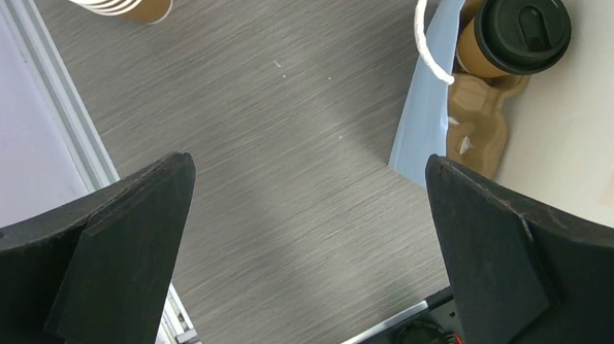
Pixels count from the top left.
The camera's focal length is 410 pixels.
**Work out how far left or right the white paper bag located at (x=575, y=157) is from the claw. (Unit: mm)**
right by 209mm

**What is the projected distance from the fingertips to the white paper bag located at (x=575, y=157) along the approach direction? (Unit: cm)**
9.4cm

